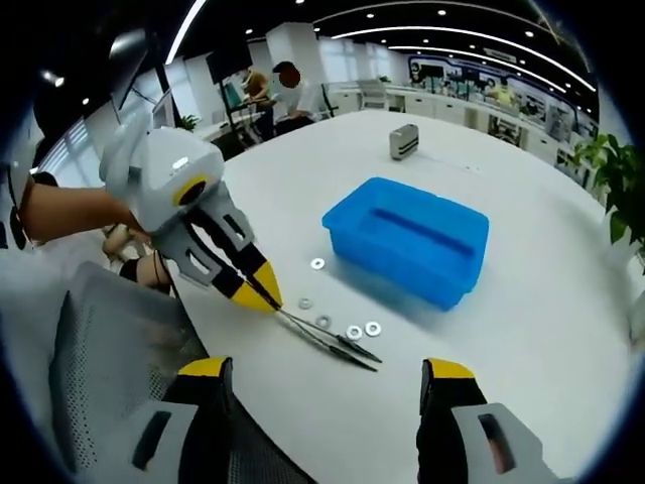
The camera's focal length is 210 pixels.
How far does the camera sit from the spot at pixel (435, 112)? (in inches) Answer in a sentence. The spot at pixel (435, 112) appears at a camera distance of 71.7 inches.
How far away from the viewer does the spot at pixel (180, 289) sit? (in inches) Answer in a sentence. In this image, the depth of the spot at pixel (180, 289) is roughly 10.3 inches.
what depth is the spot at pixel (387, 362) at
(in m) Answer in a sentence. Relative to the camera, the spot at pixel (387, 362) sits at a depth of 0.168 metres.
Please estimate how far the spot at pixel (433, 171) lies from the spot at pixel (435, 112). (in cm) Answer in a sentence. The spot at pixel (433, 171) and the spot at pixel (435, 112) sit about 233.7 centimetres from each other.
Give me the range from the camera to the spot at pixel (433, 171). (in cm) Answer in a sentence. The spot at pixel (433, 171) lies at roughly 38.7 centimetres from the camera.
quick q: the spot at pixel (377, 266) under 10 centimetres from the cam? no
